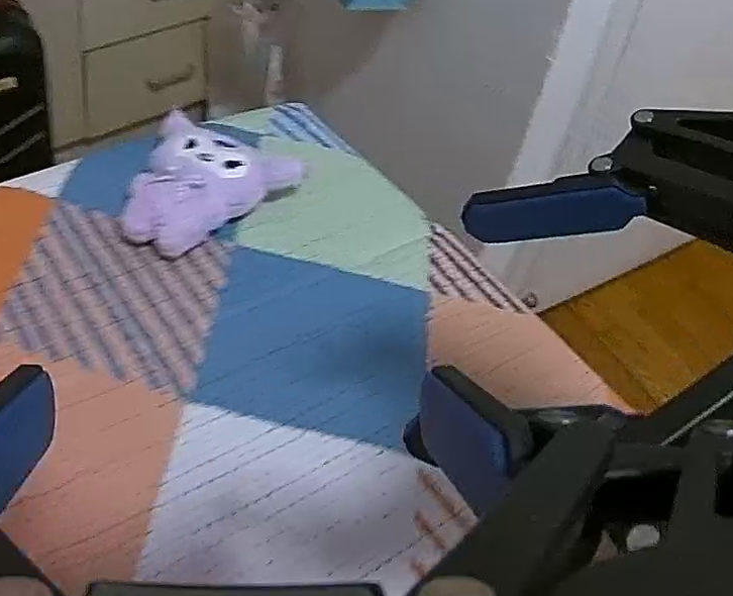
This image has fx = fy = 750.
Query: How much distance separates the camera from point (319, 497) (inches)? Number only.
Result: 14
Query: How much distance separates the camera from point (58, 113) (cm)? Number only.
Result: 118
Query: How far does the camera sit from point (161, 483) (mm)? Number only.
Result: 340
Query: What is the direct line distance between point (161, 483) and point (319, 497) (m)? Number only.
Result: 0.08
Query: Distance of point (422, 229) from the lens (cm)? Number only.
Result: 50
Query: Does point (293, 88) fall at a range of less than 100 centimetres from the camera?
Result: No.
